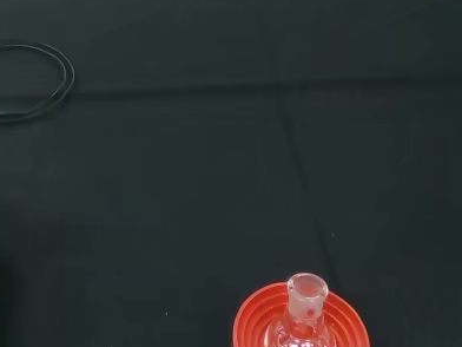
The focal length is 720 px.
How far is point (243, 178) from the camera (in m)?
0.695
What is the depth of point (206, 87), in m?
0.804
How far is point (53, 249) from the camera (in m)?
0.633
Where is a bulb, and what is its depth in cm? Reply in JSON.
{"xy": [299, 342], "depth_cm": 49.4}
